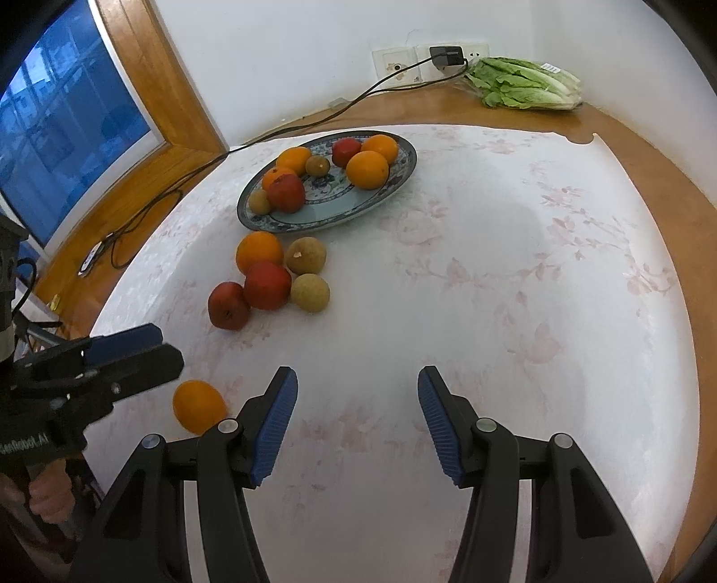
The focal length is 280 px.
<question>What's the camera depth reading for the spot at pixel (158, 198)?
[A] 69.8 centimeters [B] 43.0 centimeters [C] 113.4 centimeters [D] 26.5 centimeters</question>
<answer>[B]</answer>
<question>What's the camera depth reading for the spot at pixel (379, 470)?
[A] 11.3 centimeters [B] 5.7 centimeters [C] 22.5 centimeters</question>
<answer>[A]</answer>
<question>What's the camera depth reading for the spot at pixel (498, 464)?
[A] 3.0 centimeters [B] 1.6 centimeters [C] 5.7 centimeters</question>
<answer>[C]</answer>
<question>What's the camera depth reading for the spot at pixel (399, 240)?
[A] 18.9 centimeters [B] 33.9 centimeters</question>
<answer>[A]</answer>
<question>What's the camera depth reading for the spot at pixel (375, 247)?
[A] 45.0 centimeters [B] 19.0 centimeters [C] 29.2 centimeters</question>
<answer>[B]</answer>
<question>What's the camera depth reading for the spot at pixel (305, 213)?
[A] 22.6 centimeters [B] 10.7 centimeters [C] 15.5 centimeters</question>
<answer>[A]</answer>
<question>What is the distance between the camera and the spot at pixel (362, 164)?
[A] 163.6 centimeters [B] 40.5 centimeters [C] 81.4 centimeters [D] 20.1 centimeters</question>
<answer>[D]</answer>
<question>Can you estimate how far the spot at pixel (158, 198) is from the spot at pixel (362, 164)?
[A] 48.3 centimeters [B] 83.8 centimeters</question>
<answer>[A]</answer>
